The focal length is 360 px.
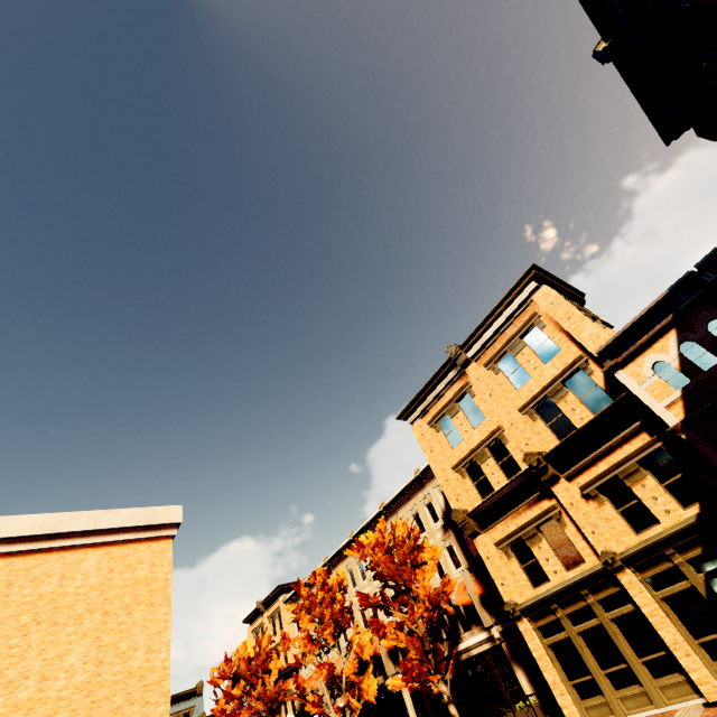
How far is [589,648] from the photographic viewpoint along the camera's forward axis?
1342 cm

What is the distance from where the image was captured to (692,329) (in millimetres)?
12016

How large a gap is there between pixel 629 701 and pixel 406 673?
8.41 metres

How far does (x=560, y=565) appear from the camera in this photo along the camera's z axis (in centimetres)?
1469

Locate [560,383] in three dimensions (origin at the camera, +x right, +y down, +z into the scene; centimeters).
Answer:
(886, 110, 1571)

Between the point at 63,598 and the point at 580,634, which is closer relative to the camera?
the point at 63,598

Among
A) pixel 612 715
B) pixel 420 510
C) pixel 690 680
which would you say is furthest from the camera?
pixel 420 510

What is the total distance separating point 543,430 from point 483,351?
5.02 m

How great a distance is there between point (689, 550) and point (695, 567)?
0.49m

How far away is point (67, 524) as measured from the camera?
11.2 meters

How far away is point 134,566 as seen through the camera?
452 inches

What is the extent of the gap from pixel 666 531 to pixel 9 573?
2007 cm

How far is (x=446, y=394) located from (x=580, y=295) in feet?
30.4

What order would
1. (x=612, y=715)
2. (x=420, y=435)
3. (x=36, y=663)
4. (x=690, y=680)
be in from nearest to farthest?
(x=36, y=663), (x=690, y=680), (x=612, y=715), (x=420, y=435)

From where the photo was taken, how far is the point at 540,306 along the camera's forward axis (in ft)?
55.5

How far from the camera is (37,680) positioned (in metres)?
8.86

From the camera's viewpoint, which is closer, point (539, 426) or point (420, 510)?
point (539, 426)

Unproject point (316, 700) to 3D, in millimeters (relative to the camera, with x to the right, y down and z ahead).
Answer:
(-2516, 20496, 21469)

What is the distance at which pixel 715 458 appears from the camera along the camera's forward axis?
432 inches

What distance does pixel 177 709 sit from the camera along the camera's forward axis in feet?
139

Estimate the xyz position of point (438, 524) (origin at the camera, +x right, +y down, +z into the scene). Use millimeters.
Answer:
(5555, 11536, 24859)

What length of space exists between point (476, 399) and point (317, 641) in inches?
820

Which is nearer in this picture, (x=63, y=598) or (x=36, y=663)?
(x=36, y=663)
